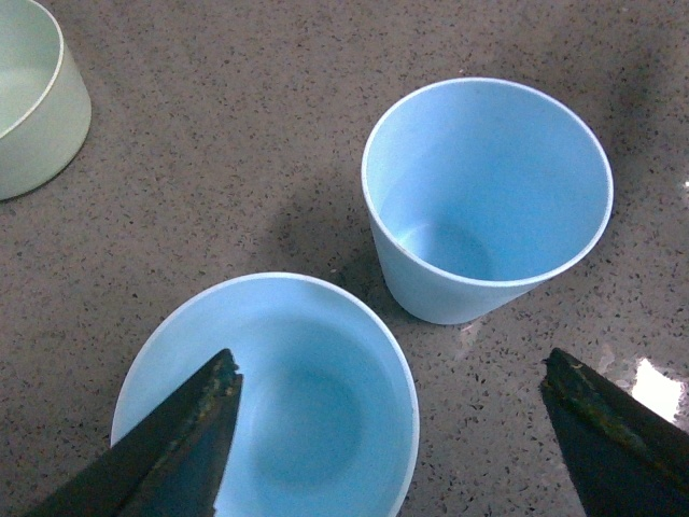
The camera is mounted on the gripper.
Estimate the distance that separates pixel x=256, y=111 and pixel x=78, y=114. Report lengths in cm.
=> 9.4 cm
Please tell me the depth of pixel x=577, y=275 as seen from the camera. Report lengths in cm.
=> 20.7 cm
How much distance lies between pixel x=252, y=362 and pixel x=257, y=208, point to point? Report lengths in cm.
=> 8.7 cm
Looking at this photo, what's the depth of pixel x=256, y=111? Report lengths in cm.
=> 25.1 cm
